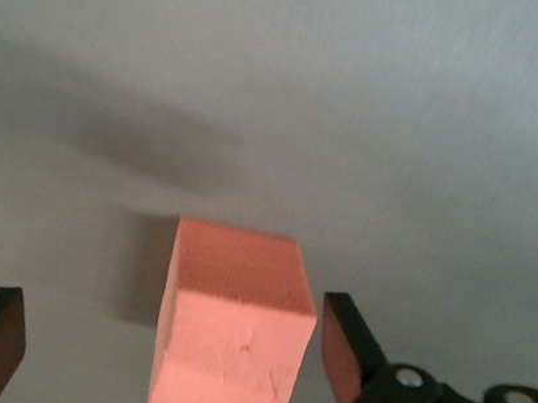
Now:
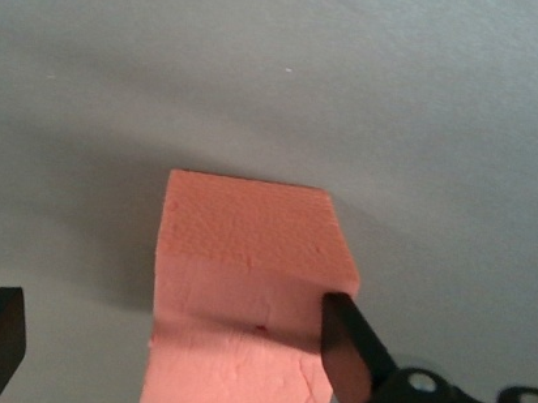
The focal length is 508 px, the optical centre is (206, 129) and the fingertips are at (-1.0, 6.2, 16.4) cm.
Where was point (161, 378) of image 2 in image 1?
[168, 379]
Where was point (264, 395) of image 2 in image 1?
[242, 395]
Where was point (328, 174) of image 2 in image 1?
[299, 228]
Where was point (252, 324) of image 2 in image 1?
[239, 344]
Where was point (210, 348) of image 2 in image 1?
[207, 360]
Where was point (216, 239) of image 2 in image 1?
[214, 278]
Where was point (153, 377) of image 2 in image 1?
[162, 378]
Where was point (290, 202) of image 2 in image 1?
[271, 251]
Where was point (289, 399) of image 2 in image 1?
[259, 399]
